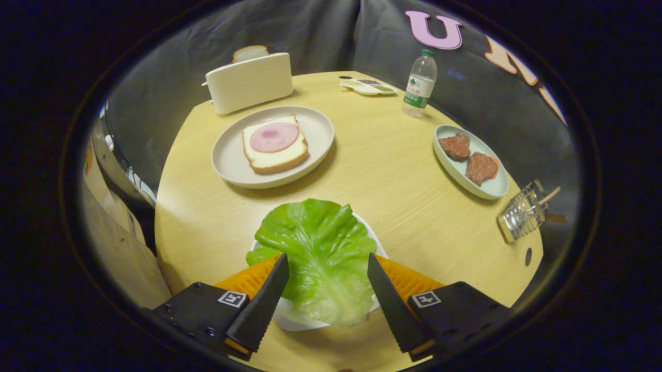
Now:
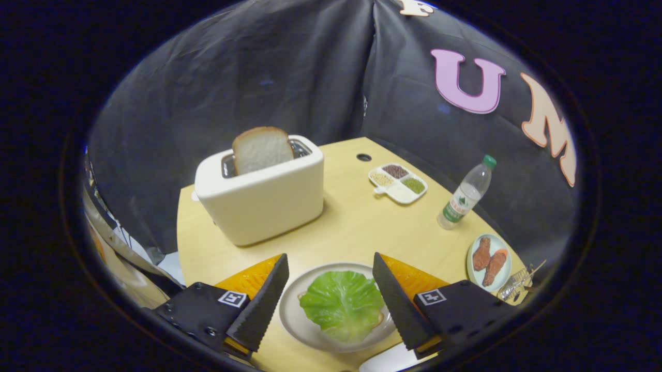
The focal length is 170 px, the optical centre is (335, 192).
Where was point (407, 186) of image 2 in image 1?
[375, 88]
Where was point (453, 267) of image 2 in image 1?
[412, 142]
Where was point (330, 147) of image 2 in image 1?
[320, 74]
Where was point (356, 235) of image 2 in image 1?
[312, 107]
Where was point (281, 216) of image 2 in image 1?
[255, 90]
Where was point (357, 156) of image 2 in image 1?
[339, 76]
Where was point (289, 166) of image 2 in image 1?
[263, 57]
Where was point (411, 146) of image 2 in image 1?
[395, 75]
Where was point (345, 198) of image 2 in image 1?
[315, 92]
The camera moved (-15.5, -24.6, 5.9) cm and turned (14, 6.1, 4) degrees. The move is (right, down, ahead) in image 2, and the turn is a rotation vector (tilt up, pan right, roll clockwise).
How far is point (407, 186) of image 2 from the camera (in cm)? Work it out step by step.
In image 1: (375, 88)
Lens distortion: too large to triangulate
Depth by eye ≈ 46.2 cm
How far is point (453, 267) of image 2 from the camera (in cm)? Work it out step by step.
In image 1: (412, 142)
Lens distortion: too large to triangulate
Depth by eye ≈ 28.1 cm
